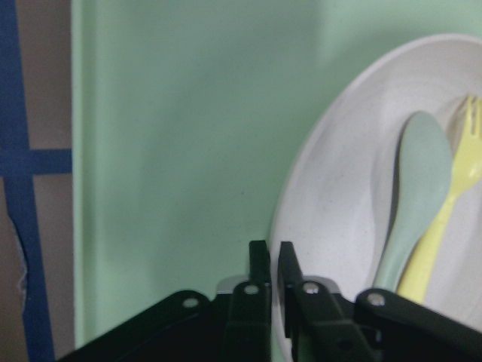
Q: How does the arm need to move the fingertips, in the gripper frame, to reach the fork at column 468, row 160, in cm? Round it.
A: Right: 11 centimeters, up: 4 centimeters, forward: 5 centimeters.
Q: Q: how far are the fingertips from the plate at column 335, row 201, in cm? Round it.
A: 5 centimeters.
